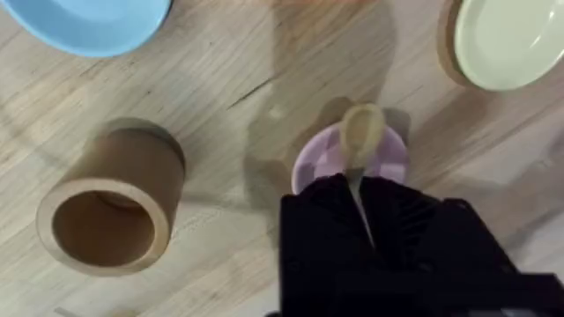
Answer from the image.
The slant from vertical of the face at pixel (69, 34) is 58 degrees.
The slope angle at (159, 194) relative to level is 86 degrees.
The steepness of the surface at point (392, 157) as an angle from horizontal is 9 degrees.
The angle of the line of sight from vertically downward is 27 degrees.
